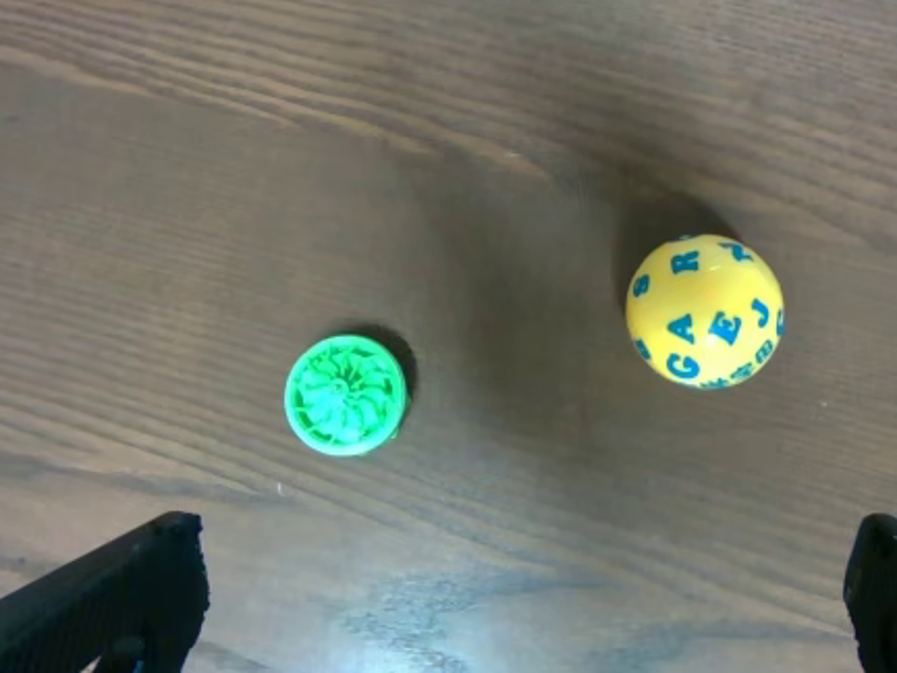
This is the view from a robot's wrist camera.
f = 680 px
Which side of the green disc toy, left or right in the camera view, faces away from the yellow lettered ball? Answer: left
Because of the yellow lettered ball, which side of the frame is the safe lane, left or right? Answer: left
